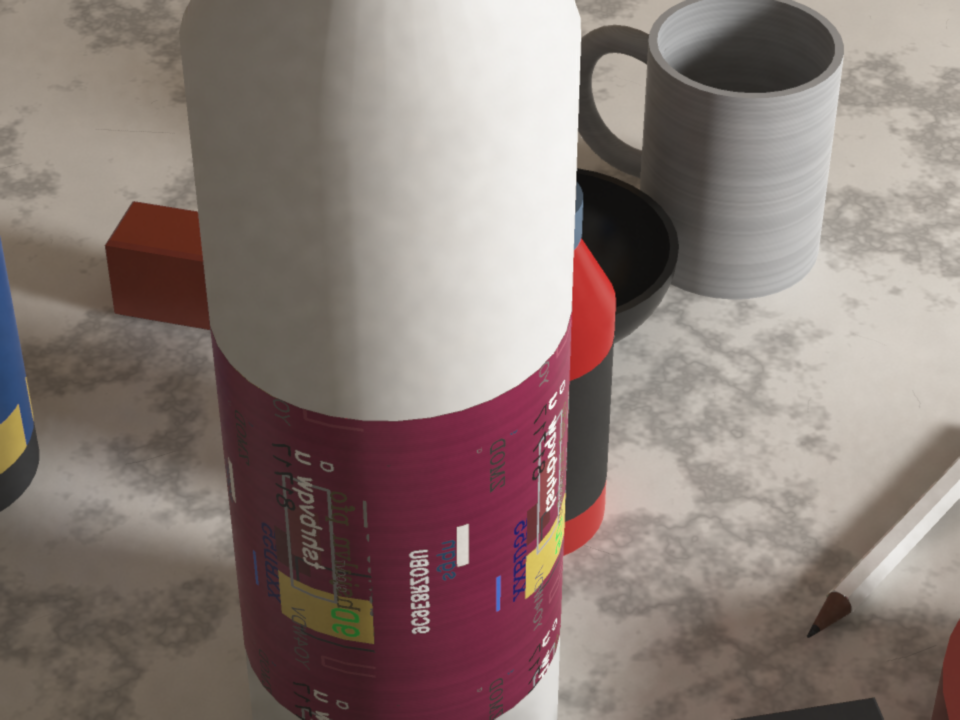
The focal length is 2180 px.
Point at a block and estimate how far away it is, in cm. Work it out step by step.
Position in the image: (158, 266)
Edges: (148, 203), (161, 321)
Apparent size = sqrt((161 - 148)^2 + (321 - 203)^2) = 119 px
Actual size ≈ 4.1 cm
Distance from the camera = focal length * actual size / apparent size = 2180 * 4.1 / 119 = 75.1 cm
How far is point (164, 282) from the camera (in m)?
0.748
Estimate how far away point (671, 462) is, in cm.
70.9
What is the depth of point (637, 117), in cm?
85.7
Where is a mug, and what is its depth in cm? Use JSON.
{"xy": [728, 143], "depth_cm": 72.9}
